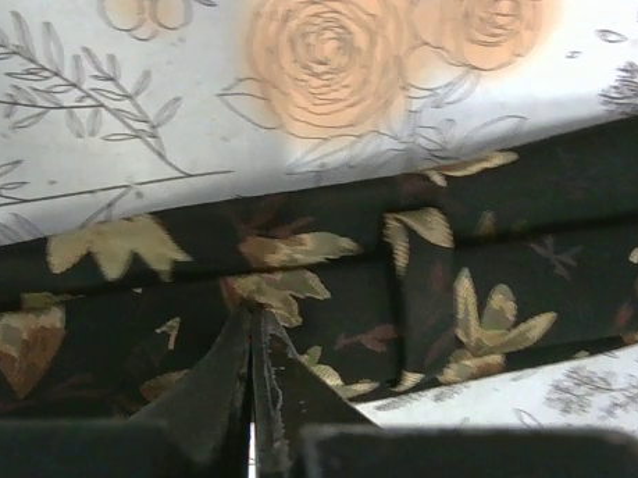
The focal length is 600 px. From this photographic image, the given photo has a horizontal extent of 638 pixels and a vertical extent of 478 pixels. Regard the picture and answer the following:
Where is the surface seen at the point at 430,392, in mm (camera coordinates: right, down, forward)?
(33, 46, 182)

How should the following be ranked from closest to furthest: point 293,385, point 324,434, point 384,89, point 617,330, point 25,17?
point 324,434, point 293,385, point 25,17, point 384,89, point 617,330

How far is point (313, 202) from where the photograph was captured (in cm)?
14.7

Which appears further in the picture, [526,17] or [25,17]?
[526,17]

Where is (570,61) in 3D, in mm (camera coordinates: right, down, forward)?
(64, -45, 161)

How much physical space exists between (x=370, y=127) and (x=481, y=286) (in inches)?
1.98

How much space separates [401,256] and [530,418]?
0.277 ft

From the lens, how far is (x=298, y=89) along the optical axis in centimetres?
14.3

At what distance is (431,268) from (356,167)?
0.031 m

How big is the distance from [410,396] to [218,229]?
0.263 feet

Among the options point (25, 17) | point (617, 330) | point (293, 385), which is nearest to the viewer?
point (293, 385)

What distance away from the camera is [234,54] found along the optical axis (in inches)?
5.38

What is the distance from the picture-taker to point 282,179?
149 millimetres

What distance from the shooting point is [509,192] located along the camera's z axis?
6.23 inches

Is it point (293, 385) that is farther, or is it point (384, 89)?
point (384, 89)

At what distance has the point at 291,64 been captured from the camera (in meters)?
0.141

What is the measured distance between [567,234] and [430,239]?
41mm

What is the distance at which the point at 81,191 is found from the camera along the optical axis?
5.34 inches

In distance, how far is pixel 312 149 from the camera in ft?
0.488

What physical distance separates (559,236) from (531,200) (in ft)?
0.042

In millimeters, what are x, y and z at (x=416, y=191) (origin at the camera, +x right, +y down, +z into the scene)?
(23, -12, 151)

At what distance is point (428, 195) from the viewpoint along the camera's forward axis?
15.2cm

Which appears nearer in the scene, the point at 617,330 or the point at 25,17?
the point at 25,17
